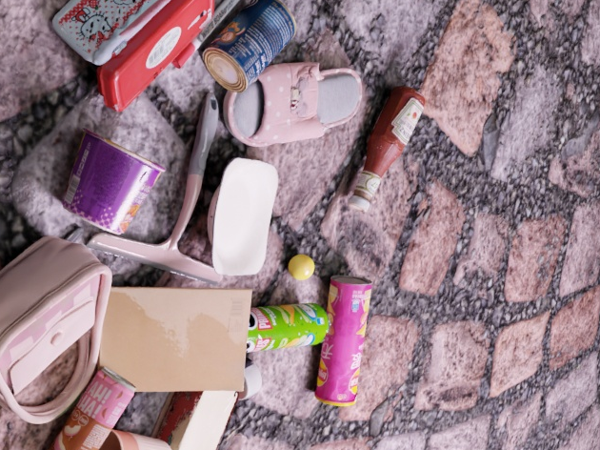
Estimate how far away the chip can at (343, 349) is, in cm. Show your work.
Opposite edges: (352, 276), (334, 405)
Real span across the view ≈ 21.7 cm
Apparent span = sqrt((352 - 334)^2 + (405 - 276)^2) = 130 px
Focal length ≈ 870 px
Depth = focal length * real span / apparent span = 870 * 21.7 / 130 = 145.2 cm
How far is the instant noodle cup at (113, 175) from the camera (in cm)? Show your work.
Opposite edges: (83, 132), (164, 172)
Real span across the view ≈ 11.0 cm
Apparent span = sqrt((164 - 83)^2 + (172 - 132)^2) = 90 px
Depth = focal length * real span / apparent span = 870 * 11.0 / 90 = 106.3 cm
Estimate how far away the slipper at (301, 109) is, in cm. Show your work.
Opposite edges: (222, 111), (363, 88)
Real span across the view ≈ 20.6 cm
Apparent span = sqrt((363 - 222)^2 + (111 - 88)^2) = 143 px
Depth = focal length * real span / apparent span = 870 * 20.6 / 143 = 125.3 cm
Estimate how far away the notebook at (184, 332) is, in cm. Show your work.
Opposite edges: (101, 337), (247, 337)
Real span across the view ≈ 20.0 cm
Apparent span = 247 - 101 = 146 px
Depth = focal length * real span / apparent span = 870 * 20.0 / 146 = 119.2 cm
